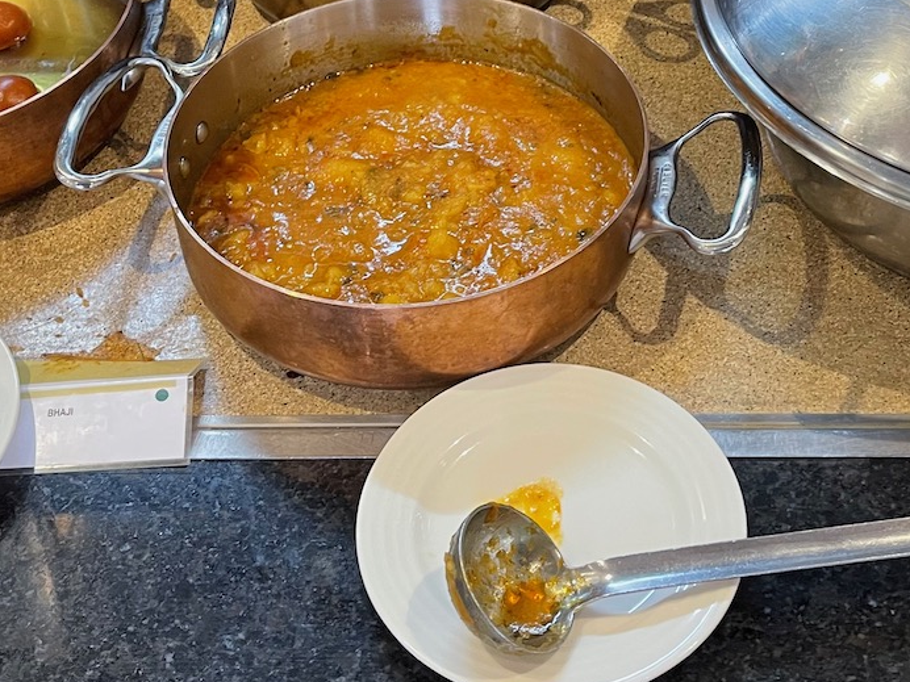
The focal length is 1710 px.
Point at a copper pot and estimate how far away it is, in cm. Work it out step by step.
Pixel: (410, 323)
Edges: (55, 163), (747, 210)
Size in pixels = sqrt((747 - 55)^2 + (210 - 163)^2) = 694 px
True size ≈ 35.0 cm
Distance = focal length * true size / size in pixels = 1710 * 35.0 / 694 = 86.2 cm
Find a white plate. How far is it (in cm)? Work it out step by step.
Pixel: (604, 514)
Edges: (355, 526), (742, 518)
Size in pixels = sqrt((742 - 355)^2 + (526 - 518)^2) = 387 px
True size ≈ 18.1 cm
Distance = focal length * true size / size in pixels = 1710 * 18.1 / 387 = 80.0 cm
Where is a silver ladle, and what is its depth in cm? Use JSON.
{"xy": [550, 593], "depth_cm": 76.0}
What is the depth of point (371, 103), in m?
0.976
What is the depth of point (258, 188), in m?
0.928
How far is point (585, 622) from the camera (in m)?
0.766
